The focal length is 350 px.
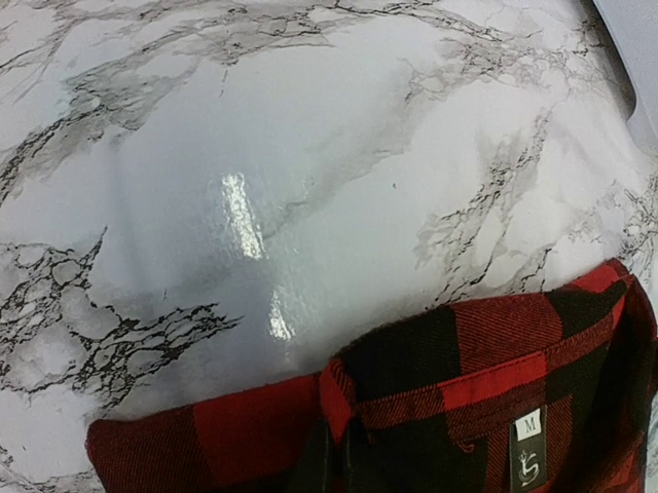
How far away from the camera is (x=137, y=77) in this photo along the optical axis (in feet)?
0.365

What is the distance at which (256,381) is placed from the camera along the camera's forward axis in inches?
4.48

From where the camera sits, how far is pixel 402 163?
0.444 feet

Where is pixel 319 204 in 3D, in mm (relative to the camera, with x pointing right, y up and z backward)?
(-6, 18, -125)

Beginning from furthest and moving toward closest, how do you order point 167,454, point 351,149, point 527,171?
point 527,171
point 351,149
point 167,454

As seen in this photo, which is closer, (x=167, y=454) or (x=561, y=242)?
(x=167, y=454)

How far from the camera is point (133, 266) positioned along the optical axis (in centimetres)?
10.7

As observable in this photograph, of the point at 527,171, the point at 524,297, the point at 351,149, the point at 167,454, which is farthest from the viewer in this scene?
the point at 527,171

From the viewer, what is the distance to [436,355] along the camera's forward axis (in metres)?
0.098

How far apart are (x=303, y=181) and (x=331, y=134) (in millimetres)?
23

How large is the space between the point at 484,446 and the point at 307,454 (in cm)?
6.5

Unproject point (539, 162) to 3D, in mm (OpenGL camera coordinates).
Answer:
(107, 48, -157)

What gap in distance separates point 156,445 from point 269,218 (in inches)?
3.41

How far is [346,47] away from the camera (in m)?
0.135

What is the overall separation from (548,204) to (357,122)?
0.108m

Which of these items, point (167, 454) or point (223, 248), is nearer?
point (167, 454)

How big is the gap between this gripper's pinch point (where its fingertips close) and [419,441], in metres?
0.027

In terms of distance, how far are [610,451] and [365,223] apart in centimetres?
14.8

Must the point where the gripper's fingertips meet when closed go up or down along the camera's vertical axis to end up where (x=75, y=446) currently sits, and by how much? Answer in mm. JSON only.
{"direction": "down", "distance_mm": 21}

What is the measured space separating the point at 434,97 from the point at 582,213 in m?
0.110

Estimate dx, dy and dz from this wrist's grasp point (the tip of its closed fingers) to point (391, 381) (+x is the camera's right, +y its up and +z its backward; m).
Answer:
(0.015, 0.015, -0.004)

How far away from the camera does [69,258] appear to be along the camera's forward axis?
0.329 feet

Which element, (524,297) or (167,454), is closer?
(167,454)

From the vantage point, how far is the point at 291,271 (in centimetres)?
12.1

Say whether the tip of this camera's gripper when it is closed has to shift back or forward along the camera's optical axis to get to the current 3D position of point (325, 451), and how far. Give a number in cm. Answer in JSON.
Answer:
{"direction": "back", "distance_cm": 2.0}

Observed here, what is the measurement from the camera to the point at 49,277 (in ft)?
0.319

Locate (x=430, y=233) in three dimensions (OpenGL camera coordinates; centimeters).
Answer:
(3.8, 0.8, -13.6)
